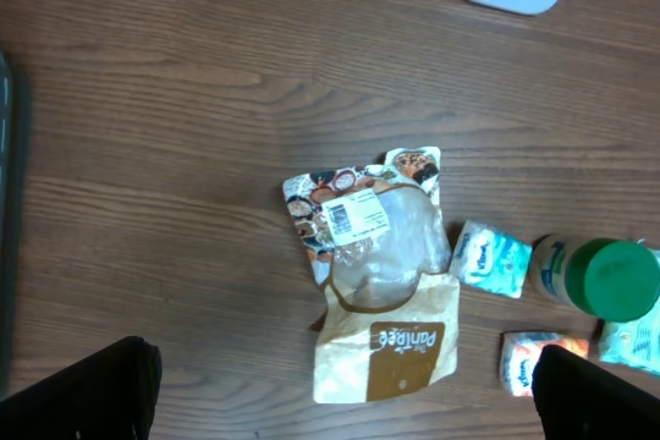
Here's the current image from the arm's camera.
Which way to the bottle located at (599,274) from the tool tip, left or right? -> right
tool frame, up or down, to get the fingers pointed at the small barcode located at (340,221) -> Down.
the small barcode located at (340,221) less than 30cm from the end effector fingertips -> Yes.
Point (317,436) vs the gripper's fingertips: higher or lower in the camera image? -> Lower.
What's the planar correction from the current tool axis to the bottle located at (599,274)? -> 20.1cm right, then 10.1cm down.
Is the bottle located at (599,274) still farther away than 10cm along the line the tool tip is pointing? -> Yes.
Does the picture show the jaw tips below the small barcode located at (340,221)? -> Yes.
